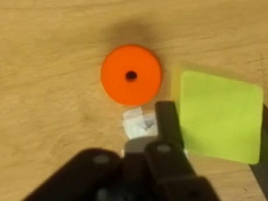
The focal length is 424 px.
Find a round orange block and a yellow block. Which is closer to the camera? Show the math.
Round orange block: pixel (131, 86), depth ≈ 26.2 cm
Yellow block: pixel (221, 117), depth ≈ 14.7 cm
Compare the depths: 14.7 < 26.2
Closer: yellow block
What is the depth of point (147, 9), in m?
0.264
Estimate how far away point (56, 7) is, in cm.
26.6
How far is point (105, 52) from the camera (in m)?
0.271
